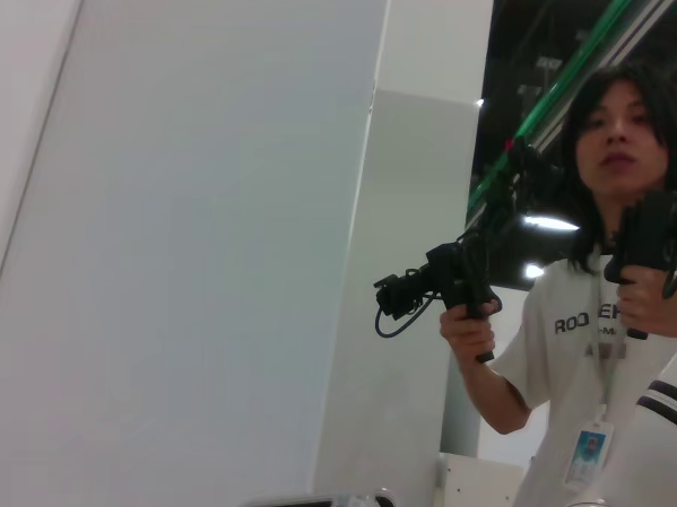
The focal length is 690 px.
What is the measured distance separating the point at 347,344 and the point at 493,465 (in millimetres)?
480

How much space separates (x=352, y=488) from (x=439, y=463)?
0.233 meters

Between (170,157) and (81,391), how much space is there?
0.290 meters

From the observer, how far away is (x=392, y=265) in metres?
2.012

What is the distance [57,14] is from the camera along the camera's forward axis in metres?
0.827

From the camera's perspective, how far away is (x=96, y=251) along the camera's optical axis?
0.796 metres

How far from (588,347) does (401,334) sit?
92.9 cm

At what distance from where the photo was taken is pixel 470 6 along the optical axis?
226.7 centimetres

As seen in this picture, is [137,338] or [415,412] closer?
[137,338]

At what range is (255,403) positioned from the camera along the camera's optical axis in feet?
2.522

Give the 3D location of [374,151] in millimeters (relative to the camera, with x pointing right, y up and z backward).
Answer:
(111, 312, -2109)

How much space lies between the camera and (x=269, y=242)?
2.687ft

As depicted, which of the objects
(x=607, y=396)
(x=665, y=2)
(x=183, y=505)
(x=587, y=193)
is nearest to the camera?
(x=183, y=505)

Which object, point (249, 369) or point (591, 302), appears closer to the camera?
point (249, 369)

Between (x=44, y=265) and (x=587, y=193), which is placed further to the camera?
(x=587, y=193)

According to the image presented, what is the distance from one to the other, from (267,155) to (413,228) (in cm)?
124.3

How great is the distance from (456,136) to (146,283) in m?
1.528

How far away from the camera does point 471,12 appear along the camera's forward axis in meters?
2.261

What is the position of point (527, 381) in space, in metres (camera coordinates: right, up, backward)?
(0.303, -0.205, -1.115)

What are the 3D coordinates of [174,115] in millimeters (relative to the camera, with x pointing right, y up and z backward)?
(-202, 170, -849)

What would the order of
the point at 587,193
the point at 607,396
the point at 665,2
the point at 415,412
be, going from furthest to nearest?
the point at 665,2
the point at 415,412
the point at 587,193
the point at 607,396

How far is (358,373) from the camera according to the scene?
73.12 inches

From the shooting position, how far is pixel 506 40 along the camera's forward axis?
18.084 ft
